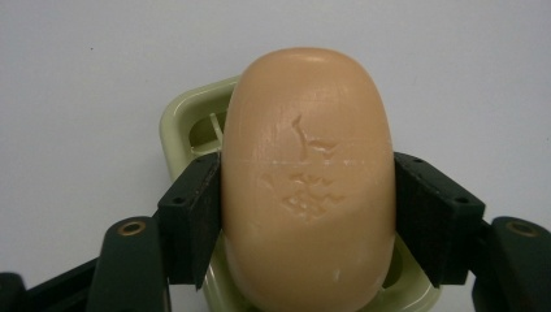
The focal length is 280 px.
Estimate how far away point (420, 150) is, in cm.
15.7
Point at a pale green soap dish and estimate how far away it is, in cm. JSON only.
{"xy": [194, 116], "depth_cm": 13.5}
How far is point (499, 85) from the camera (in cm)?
17.9
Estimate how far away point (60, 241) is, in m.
0.133
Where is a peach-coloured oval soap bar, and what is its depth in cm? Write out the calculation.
Position in the image: (308, 196)
Opposite edges: (222, 180), (393, 180)
Span in the image = 393 − 222 = 171 px
Physical span ≈ 4.7 cm
Distance = focal length × physical span ÷ span in the image = 280 × 4.7 ÷ 171 = 7.7 cm
